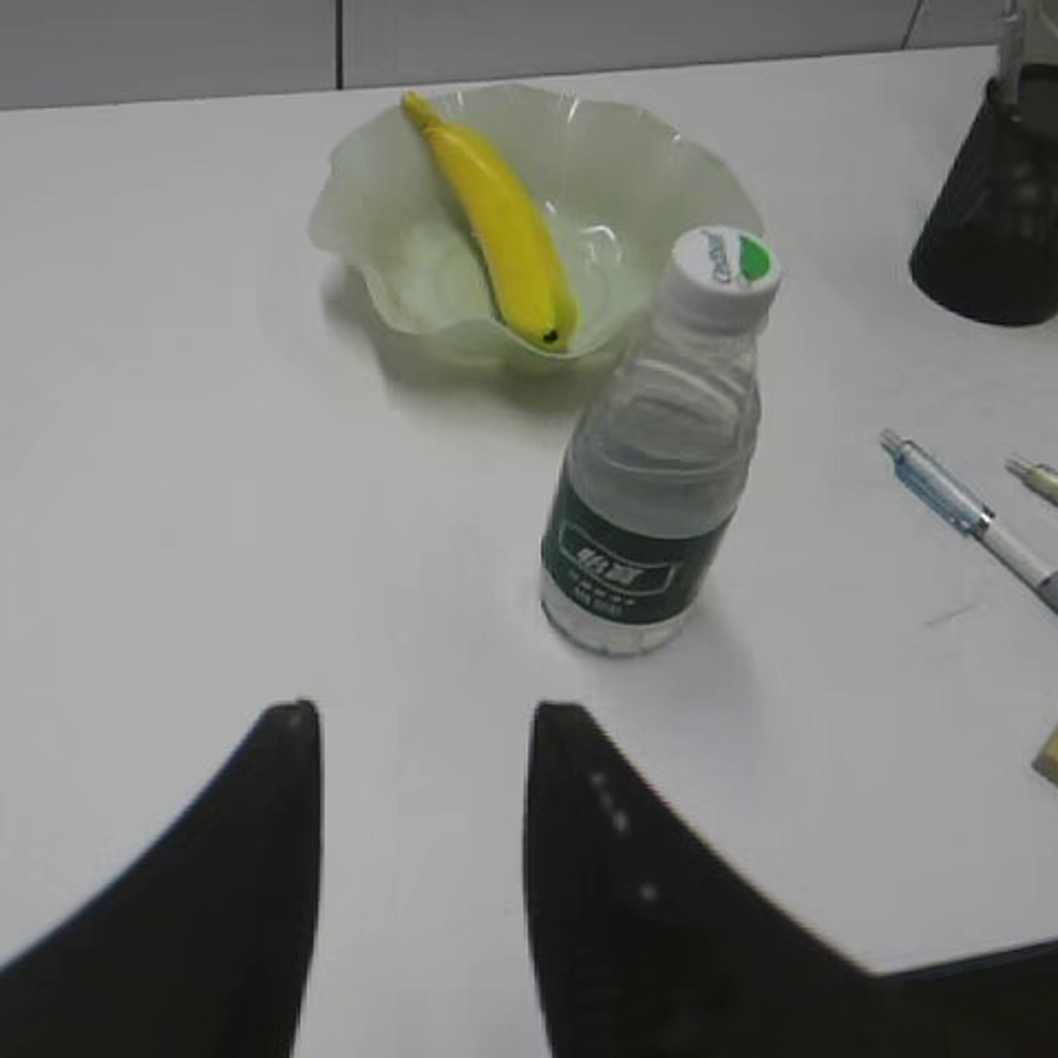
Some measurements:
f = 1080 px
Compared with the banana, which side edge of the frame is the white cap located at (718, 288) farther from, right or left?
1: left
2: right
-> 1: left
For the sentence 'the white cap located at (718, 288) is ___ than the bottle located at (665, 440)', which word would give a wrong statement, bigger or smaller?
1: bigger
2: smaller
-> 1: bigger
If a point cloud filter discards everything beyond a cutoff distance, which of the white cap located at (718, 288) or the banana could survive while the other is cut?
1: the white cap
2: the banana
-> 1: the white cap
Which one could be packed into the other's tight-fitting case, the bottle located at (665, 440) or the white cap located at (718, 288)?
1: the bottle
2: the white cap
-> 2: the white cap
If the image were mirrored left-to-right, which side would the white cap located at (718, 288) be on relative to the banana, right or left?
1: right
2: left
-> 2: left
